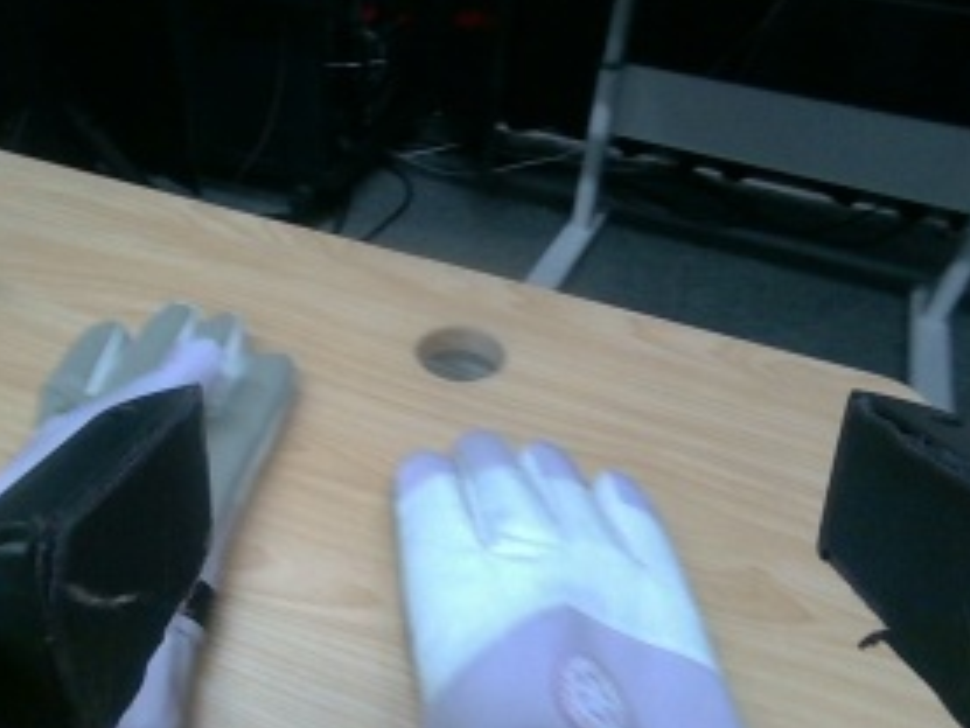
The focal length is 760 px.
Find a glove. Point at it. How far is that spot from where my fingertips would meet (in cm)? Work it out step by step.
Where the fingertips would meet: at (500, 439), depth: about 11.2 cm
Glove: at (583, 722), depth: about 22.4 cm
Forward = object depth - fingertip depth = 22.4 - 11.2 = 11.2 cm
Right of the fingertips: about 3.3 cm
Down from the fingertips: about 9.0 cm
Distance = sqrt(forward^2 + right^2 + down^2) = sqrt(11.2^2 + 3.3^2 + 9.0^2) = 14.7 cm
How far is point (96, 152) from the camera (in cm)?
148.3
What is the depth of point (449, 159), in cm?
207.3
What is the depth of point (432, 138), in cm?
216.6
